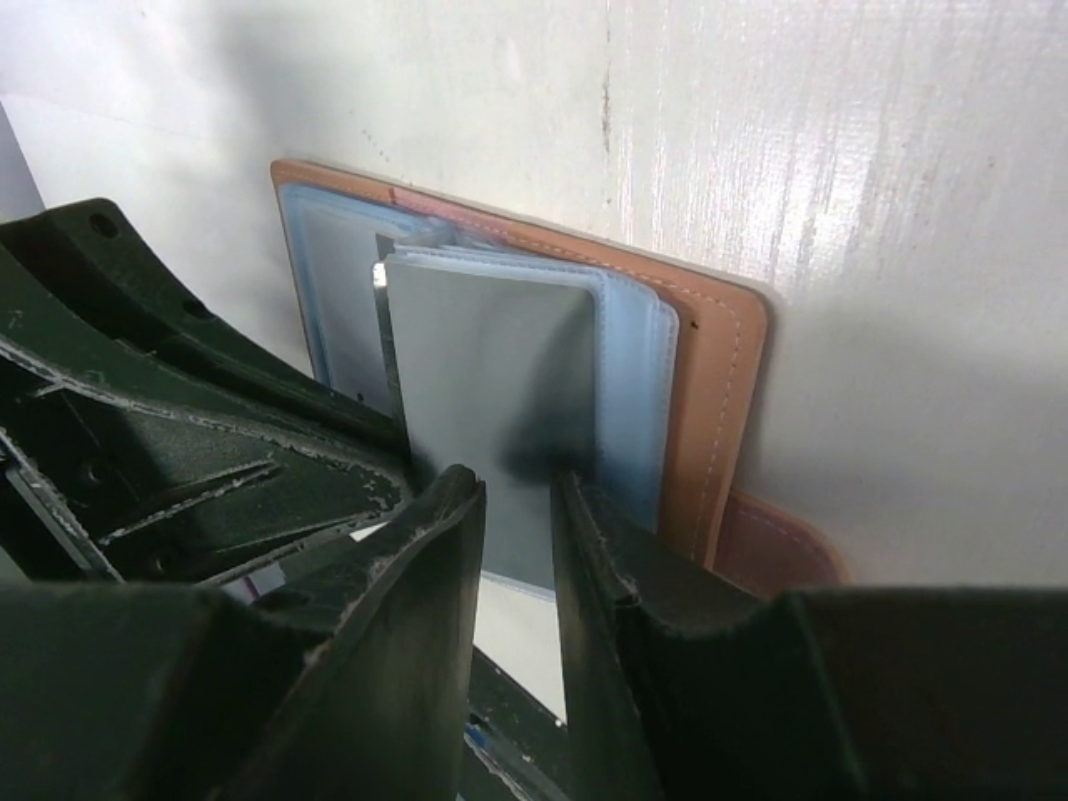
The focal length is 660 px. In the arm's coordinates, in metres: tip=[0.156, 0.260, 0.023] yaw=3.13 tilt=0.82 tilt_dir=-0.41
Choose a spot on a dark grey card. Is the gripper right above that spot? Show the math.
Dark grey card: pixel (494, 351)
Spot straight below the gripper: (536, 466)
Offset right in the picture ≈ -0.011 m
Offset up in the picture ≈ 0.026 m
Picture right, in the arm's axes = (cos(yaw), sin(yaw)) = (cos(3.13), sin(3.13)) = (-1.000, 0.012)
Picture up, in the arm's axes = (-sin(yaw), cos(yaw)) = (-0.012, -1.000)
Move = offset right × picture right + offset up × picture up = -0.011 × (-1.000, 0.012) + 0.026 × (-0.012, -1.000) = (0.011, -0.026) m
New position = tip + move = (0.156, 0.260) + (0.011, -0.026) = (0.167, 0.234) m
Distance to move = √(0.011² + (-0.026)²) = 0.028 m
Lined up (within 0.02 m)? 0.028 ≥ 0.02, so no
